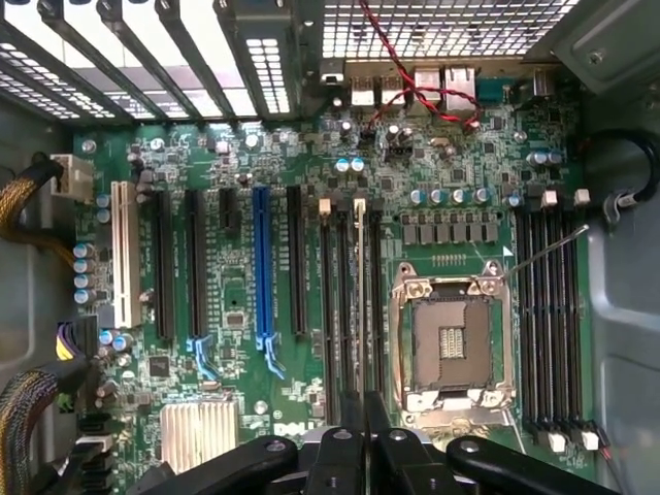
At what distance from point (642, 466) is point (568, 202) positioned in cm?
15.2

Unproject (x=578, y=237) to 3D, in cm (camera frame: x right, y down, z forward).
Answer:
(16.0, -0.9, 25.8)

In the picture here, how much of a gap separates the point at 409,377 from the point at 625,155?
0.586 feet

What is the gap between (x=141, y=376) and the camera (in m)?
0.249

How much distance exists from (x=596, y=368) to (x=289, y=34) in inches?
10.36

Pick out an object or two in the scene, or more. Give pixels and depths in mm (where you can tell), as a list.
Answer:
- ram [360,308]
- socket [450,334]: 255 mm

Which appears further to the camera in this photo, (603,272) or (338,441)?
(603,272)

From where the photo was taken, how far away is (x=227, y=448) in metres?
0.246

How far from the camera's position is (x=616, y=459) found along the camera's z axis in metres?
0.241

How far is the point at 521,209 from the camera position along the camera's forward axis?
25.4cm

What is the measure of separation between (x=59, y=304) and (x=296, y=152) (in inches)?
6.67

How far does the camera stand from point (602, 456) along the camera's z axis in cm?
25.0

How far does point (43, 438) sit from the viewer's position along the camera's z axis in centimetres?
23.2

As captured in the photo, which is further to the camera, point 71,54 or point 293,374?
point 293,374

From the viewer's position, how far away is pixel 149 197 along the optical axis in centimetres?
24.4

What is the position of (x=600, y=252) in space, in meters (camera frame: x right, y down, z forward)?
(0.172, 0.000, 0.254)

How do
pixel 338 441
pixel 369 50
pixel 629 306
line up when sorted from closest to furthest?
pixel 338 441, pixel 369 50, pixel 629 306

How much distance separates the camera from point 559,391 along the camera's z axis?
253 millimetres
